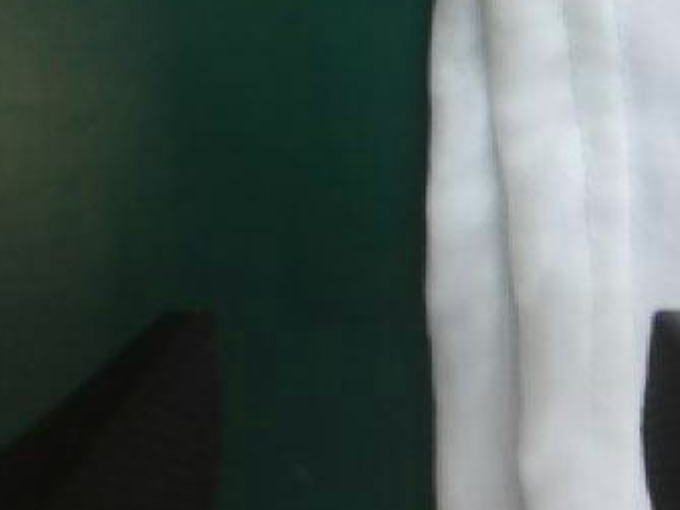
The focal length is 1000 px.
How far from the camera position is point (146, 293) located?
0.15 m

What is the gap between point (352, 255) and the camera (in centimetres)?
15.0

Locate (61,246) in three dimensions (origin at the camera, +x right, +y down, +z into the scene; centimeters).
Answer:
(-4.1, -0.2, 15.3)

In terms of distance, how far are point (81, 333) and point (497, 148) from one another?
6.9cm

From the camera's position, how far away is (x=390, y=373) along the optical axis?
15.8 cm

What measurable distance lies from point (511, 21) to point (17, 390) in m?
0.09

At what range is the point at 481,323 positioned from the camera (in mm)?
153

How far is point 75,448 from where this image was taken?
9.1 cm

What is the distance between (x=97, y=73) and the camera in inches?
5.61

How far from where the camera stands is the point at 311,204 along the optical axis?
5.81 inches

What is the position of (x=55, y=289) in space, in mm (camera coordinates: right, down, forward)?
(-42, 5, 156)

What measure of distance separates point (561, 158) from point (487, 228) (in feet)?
0.05

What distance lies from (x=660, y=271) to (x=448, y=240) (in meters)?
0.03

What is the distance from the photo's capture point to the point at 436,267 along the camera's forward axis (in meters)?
0.15

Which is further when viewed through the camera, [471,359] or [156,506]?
[471,359]

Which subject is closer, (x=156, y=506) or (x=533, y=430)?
(x=156, y=506)

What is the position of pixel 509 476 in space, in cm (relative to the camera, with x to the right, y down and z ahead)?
(2.7, 3.5, 16.3)

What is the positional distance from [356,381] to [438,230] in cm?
2.8

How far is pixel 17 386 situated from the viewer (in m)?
0.16

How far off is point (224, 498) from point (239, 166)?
56mm
